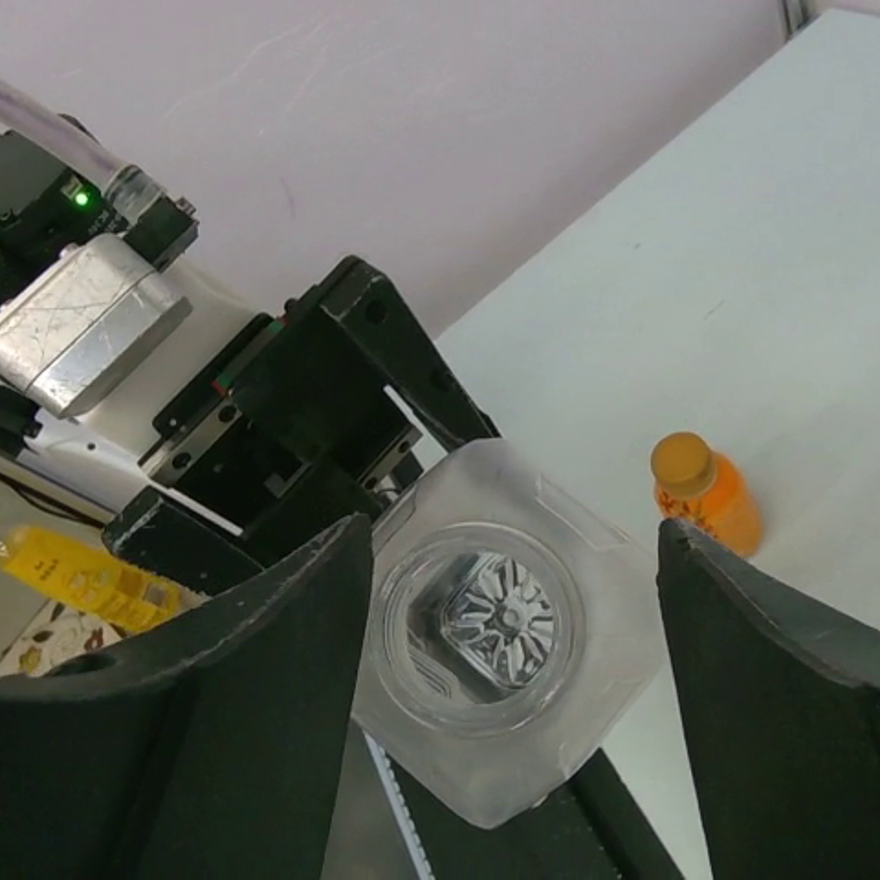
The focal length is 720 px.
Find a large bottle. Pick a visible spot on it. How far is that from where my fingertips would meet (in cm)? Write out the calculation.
Where the fingertips would meet: pixel (513, 526), depth ≈ 14.9 cm
Large bottle: pixel (74, 572), depth ≈ 70.9 cm
Forward = object depth − fingertip depth = 70.9 − 14.9 = 56.0 cm
Right of the fingertips ≈ -44.4 cm
Down from the fingertips ≈ 11.1 cm
Straight-line distance = √(forward² + right² + down²) = √(56.0² + (-44.4)² + 11.1²) = 72.3 cm
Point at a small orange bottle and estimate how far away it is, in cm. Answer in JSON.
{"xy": [701, 486], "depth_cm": 46.5}
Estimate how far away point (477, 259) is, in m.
0.875
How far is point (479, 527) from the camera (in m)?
0.187
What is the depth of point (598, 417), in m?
0.672
